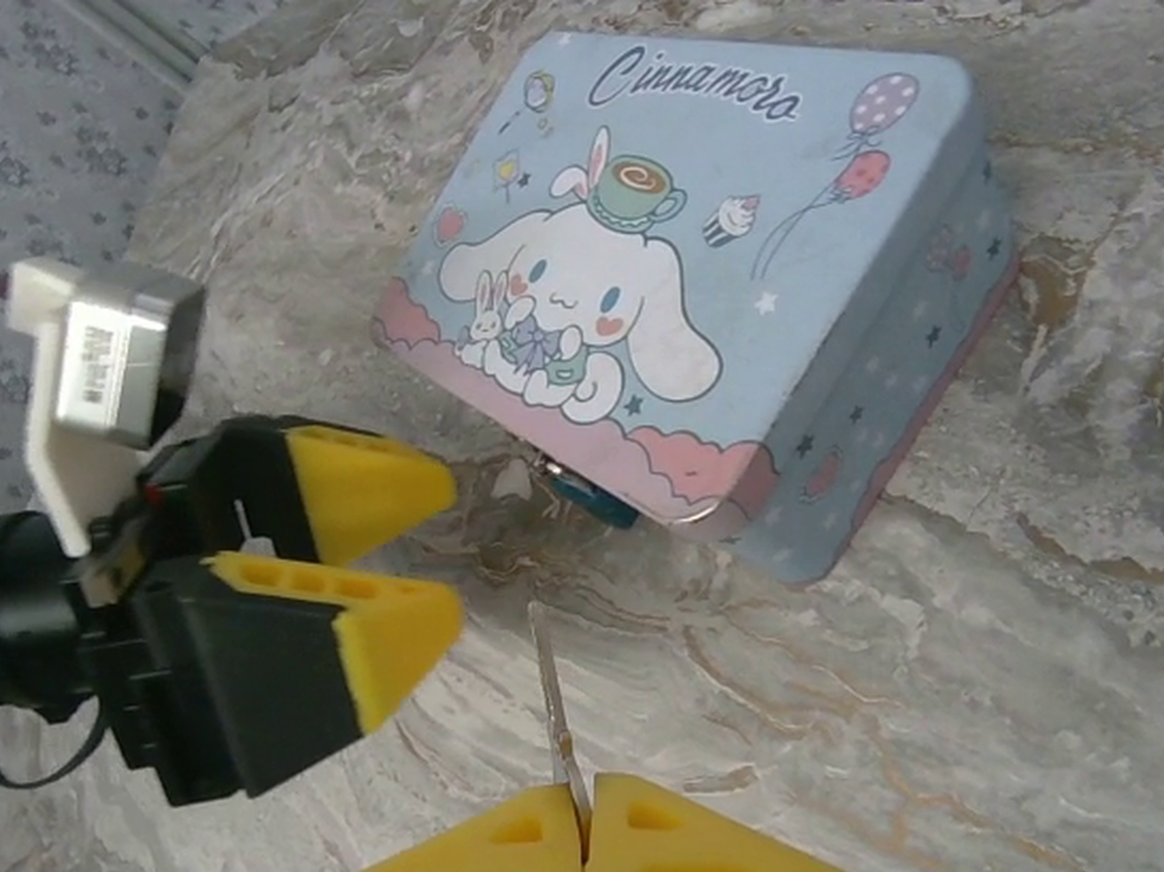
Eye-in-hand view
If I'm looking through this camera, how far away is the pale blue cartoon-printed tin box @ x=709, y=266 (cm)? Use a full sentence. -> The estimated depth of the pale blue cartoon-printed tin box @ x=709, y=266 from the camera is 21.6 cm.
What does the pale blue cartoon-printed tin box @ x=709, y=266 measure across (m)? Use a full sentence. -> The pale blue cartoon-printed tin box @ x=709, y=266 measures 0.129 m across.
